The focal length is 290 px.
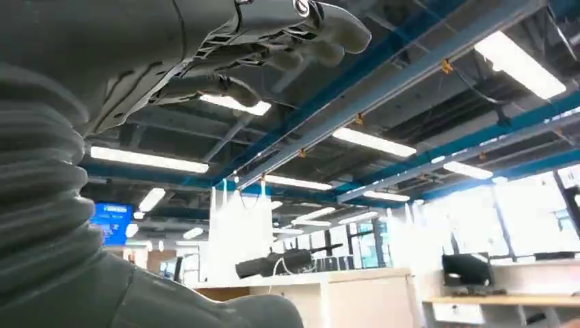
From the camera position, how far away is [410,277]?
0.507m
